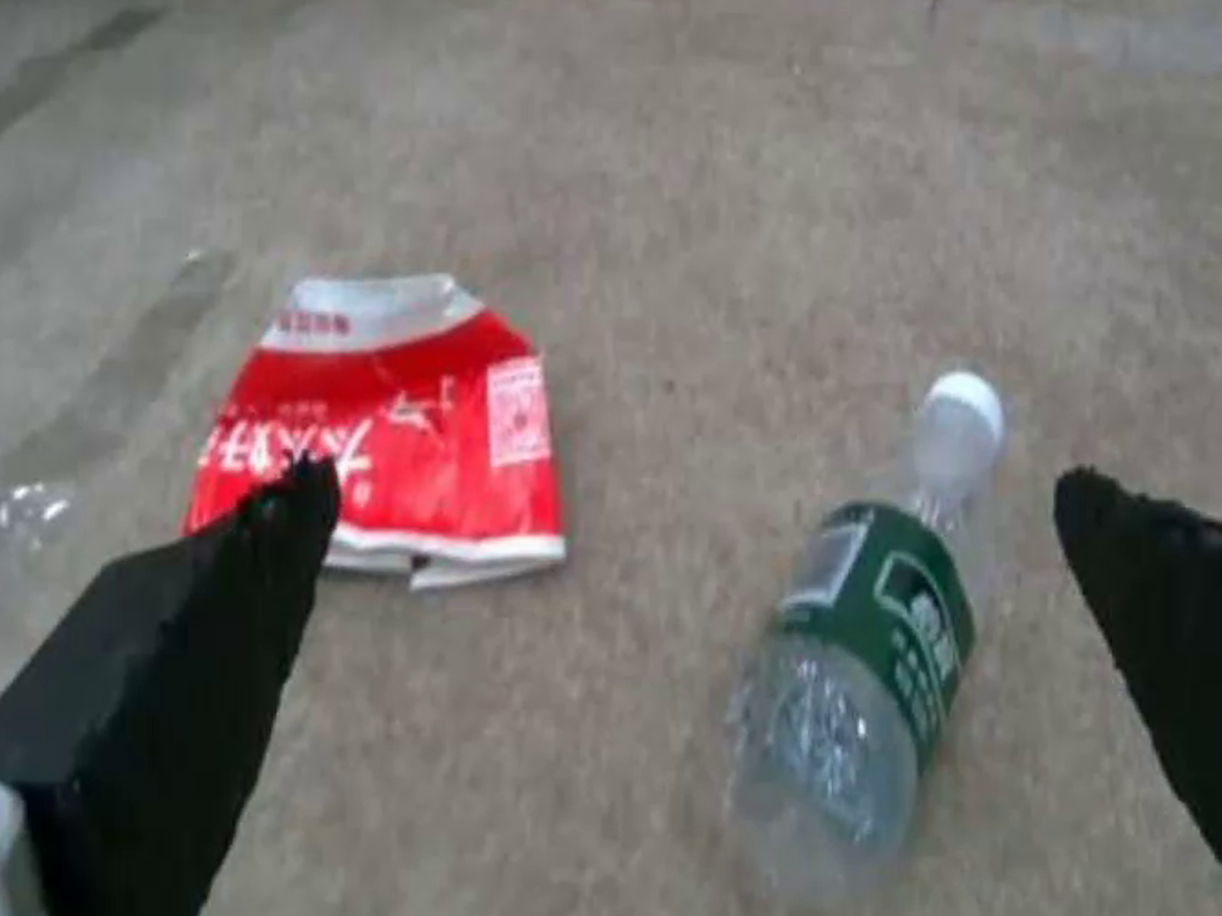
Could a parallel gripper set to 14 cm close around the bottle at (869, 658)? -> yep
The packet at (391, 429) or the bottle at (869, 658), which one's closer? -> the bottle
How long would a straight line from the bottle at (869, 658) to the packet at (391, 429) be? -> approx. 21.3 cm
